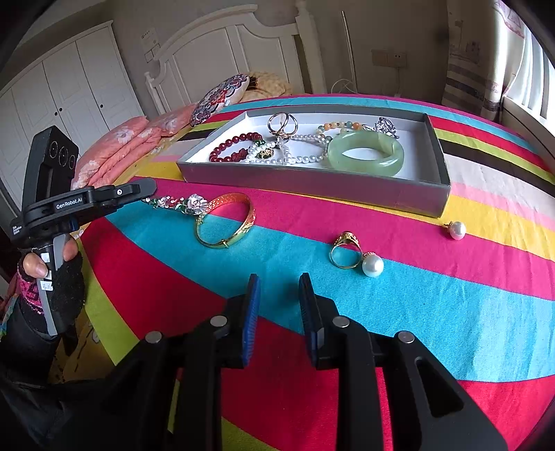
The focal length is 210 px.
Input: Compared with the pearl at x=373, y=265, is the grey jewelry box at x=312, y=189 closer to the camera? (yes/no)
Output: No.
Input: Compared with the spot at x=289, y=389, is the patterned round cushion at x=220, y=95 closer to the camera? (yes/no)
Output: No.
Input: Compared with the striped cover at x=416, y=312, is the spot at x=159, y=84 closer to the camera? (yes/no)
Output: No.
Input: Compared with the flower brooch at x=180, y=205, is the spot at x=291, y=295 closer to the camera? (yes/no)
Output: Yes.
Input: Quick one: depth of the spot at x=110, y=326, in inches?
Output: About 5.3 in.
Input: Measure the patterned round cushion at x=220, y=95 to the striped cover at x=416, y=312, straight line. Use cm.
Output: About 101.2 cm.
